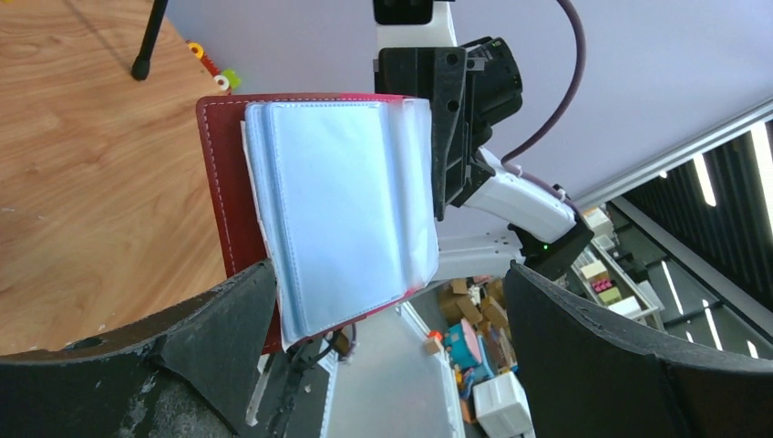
the red cover at x=218, y=109 horizontal offset from tool tip (m; use signs: + is right): -0.060
gripper advance to level with the red cover at x=218, y=109 (m): 0.037
